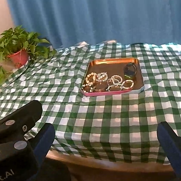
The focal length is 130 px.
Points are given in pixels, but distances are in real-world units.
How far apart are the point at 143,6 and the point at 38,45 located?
73.3 centimetres

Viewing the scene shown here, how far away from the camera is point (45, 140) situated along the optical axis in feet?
0.31

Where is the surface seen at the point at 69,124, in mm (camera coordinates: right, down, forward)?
(-71, 116, 440)

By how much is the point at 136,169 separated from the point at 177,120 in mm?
469

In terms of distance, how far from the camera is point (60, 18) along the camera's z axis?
757mm

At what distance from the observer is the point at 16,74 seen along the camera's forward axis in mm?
791

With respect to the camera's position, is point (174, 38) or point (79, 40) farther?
point (79, 40)

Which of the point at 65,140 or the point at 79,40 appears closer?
the point at 65,140

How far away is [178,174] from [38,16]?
101.1 centimetres

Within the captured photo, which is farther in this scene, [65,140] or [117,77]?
[117,77]

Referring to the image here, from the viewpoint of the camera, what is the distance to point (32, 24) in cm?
83.1

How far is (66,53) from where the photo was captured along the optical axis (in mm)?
844

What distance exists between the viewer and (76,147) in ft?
1.45

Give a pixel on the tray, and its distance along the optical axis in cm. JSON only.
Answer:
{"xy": [113, 62], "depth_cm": 67.6}

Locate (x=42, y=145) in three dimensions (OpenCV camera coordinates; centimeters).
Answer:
(-3.6, 4.1, 8.9)

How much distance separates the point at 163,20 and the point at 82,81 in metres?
0.56

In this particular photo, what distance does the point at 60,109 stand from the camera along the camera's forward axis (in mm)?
502

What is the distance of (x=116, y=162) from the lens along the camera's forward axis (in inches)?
17.84
